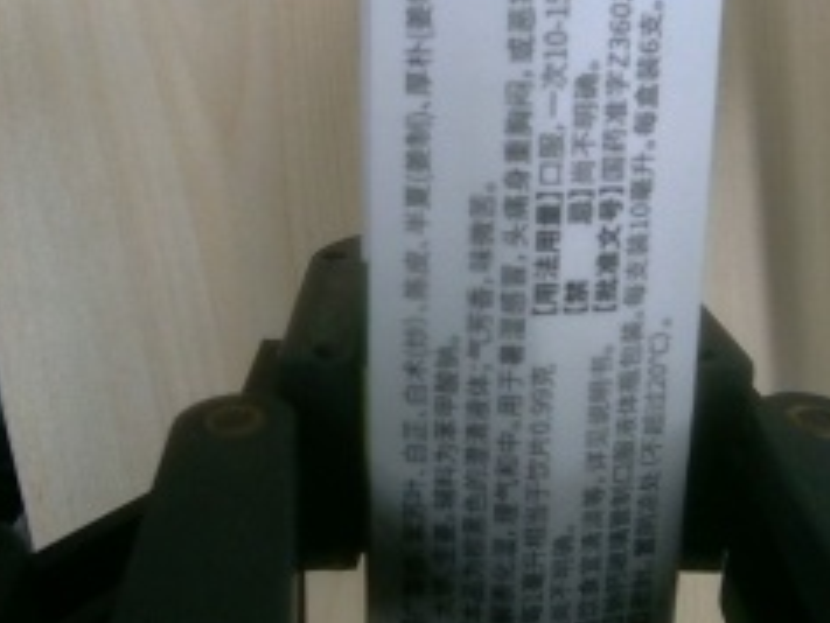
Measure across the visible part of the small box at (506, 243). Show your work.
True size ≈ 3.0 cm
Edges: (365, 241), (701, 247)
Size in pixels = √((701 - 365)² + (247 - 241)²) = 336 px
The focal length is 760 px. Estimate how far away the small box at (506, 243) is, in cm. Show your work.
Distance = focal length × true size / size in pixels = 760 × 3.0 / 336 = 6.8 cm
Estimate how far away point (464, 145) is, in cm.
6.5
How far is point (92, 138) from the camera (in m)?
0.173
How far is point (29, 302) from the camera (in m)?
0.178
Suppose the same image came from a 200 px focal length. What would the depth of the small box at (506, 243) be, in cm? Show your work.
Distance = focal length × true size / size in pixels = 200 × 3.0 / 336 = 1.8 cm
